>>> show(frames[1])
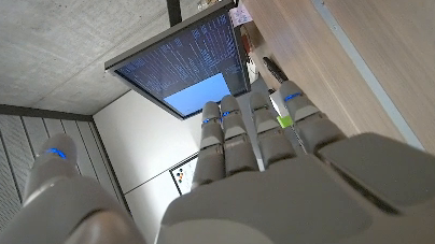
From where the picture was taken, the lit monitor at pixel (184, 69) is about 2.5 feet away.
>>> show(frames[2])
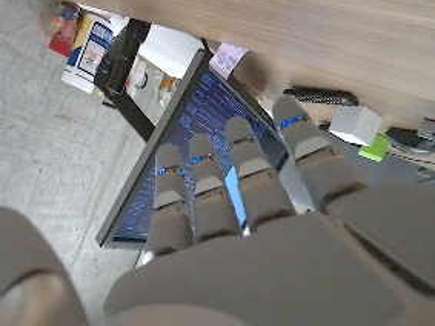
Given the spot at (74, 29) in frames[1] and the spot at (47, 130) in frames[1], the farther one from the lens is the spot at (47, 130) in frames[1].
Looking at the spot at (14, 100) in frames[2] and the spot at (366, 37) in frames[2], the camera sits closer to the spot at (366, 37) in frames[2].
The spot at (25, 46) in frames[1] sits 3.9 feet from the camera.
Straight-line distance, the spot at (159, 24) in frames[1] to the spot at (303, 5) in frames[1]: 5.4 feet.
